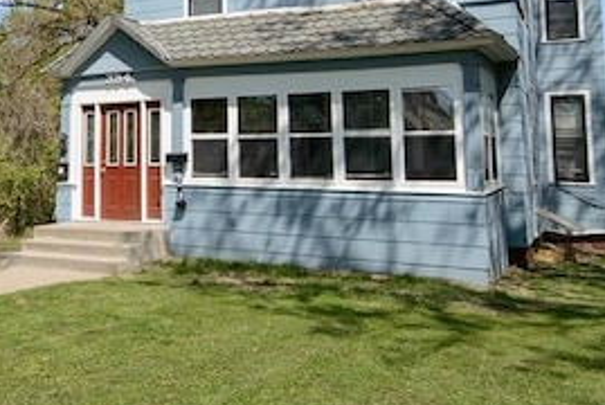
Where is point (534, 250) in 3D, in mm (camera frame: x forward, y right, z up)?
(14000, 4097, -783)

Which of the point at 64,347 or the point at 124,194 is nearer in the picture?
the point at 64,347

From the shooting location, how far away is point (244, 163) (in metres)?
11.7

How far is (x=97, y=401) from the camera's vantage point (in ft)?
16.0

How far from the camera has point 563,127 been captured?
1571 cm

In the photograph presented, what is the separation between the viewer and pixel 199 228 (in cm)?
1192

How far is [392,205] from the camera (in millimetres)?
11089

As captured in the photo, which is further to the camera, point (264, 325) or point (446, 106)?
point (446, 106)

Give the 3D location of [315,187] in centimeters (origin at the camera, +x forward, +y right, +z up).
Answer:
(1135, 16, 27)

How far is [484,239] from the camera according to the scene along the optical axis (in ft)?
34.9

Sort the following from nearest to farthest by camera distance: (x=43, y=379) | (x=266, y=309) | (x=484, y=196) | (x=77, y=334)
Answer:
(x=43, y=379)
(x=77, y=334)
(x=266, y=309)
(x=484, y=196)

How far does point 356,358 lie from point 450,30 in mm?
5940

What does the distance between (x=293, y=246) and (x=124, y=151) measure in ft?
12.1

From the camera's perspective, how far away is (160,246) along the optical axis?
11.8 metres

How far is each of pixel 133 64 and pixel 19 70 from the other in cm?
1218

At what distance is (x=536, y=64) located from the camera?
1515 cm

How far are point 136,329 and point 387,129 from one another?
18.5 feet

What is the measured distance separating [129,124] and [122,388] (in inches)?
311

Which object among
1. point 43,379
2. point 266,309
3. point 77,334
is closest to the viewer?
point 43,379

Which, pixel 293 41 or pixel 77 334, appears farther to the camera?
pixel 293 41

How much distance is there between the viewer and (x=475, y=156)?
10601 millimetres

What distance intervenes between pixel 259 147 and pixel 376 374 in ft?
20.5

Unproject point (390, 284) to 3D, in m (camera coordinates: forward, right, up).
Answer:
(10.44, 1.16, -1.12)
